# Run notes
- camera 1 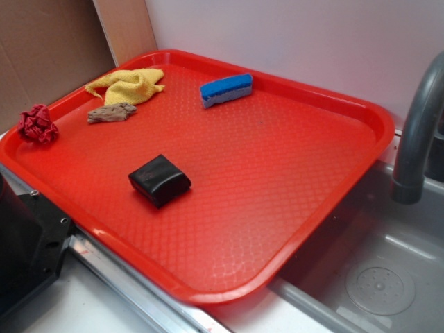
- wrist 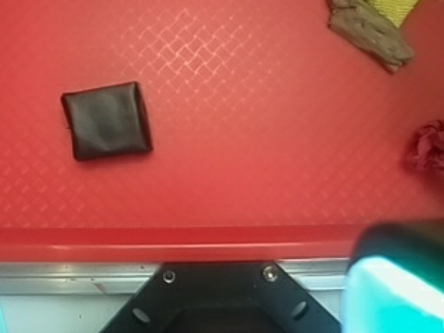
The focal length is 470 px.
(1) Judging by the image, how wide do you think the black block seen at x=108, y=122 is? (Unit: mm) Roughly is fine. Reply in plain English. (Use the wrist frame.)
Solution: A gripper closing on the black block seen at x=108, y=122 needs an opening of about 47 mm.
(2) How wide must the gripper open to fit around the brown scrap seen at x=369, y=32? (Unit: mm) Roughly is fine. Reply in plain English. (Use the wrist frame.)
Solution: Side to side, the width of the brown scrap seen at x=369, y=32 is about 24 mm.
